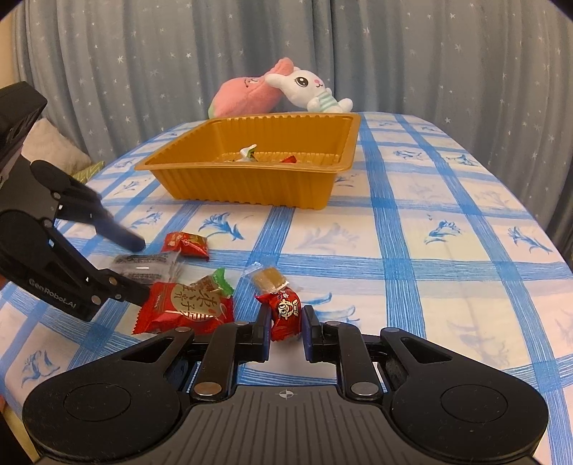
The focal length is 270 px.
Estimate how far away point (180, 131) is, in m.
0.701
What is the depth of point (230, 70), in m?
0.728
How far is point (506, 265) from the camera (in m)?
0.193
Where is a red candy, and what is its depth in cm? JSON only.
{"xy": [283, 302], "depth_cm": 14.2}
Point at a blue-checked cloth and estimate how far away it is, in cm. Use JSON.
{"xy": [418, 243], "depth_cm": 23.3}
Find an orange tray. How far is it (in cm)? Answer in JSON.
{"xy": [193, 167], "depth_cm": 26.9}
